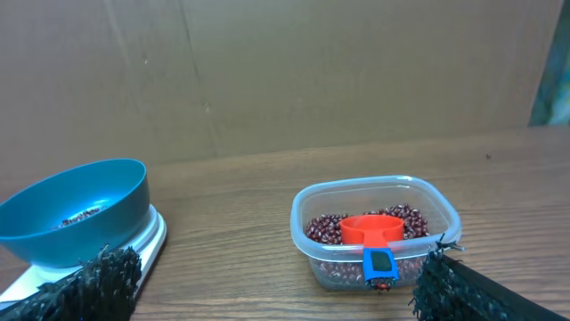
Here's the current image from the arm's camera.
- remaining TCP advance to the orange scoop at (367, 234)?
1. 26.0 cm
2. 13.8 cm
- 2
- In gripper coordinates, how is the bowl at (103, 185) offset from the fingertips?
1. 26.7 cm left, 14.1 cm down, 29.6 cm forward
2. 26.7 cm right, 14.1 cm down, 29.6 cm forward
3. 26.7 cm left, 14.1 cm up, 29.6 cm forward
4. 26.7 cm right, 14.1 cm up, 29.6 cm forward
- 1
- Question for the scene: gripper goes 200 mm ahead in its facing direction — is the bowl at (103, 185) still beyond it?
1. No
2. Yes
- 2
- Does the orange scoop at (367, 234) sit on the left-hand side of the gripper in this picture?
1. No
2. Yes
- 1
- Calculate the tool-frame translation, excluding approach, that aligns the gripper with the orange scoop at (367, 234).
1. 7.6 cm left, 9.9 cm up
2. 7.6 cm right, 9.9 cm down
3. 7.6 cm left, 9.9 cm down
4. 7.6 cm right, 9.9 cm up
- 2
